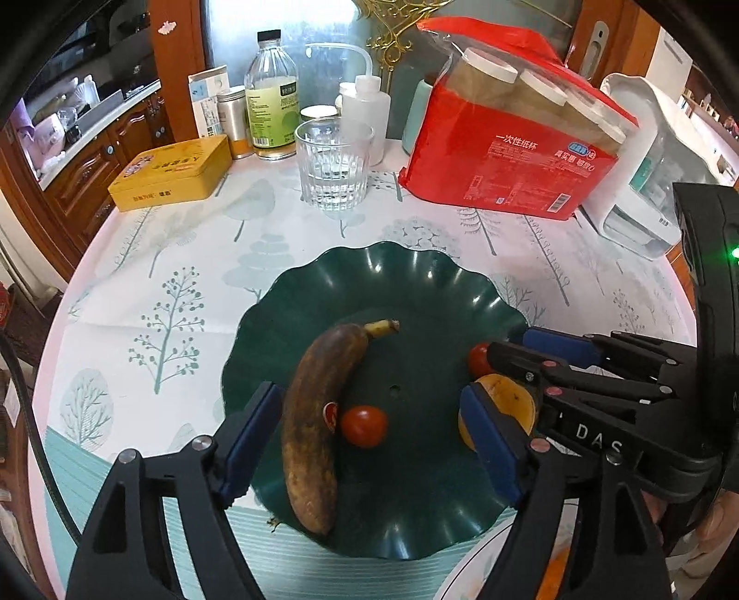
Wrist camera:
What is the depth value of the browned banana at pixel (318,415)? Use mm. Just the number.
157
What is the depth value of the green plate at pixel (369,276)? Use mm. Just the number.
239
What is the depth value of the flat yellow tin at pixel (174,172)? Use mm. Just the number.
264
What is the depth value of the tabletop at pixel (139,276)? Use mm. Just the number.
236
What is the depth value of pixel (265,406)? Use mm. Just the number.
100
